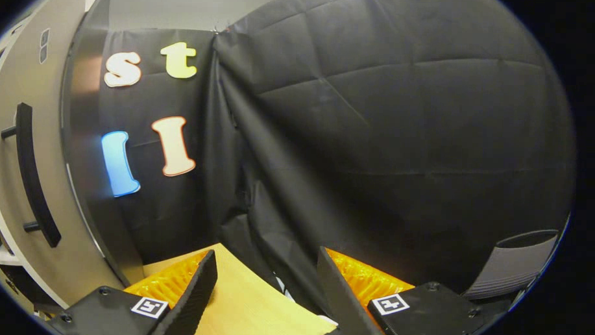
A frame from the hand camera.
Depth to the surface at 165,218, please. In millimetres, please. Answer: It's roughly 765 mm from the lens.
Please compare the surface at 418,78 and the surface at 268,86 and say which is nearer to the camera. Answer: Looks like the surface at 418,78.
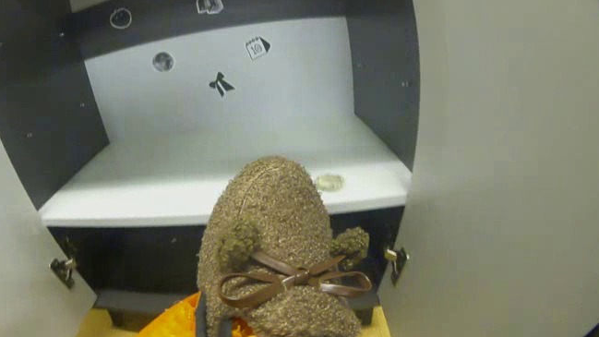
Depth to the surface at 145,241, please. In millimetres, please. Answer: It's roughly 484 mm from the lens.
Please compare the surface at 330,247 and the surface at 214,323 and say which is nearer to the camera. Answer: Looks like the surface at 214,323.
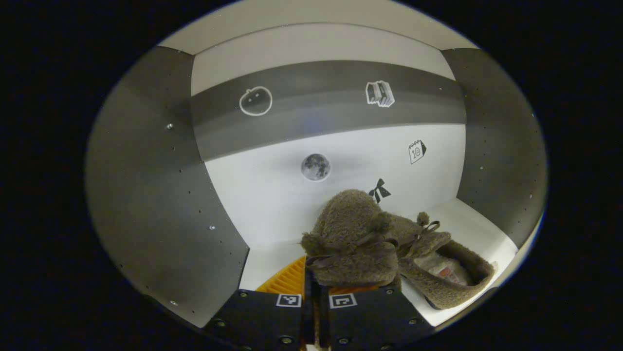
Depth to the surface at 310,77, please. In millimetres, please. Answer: It's roughly 168 mm from the lens.
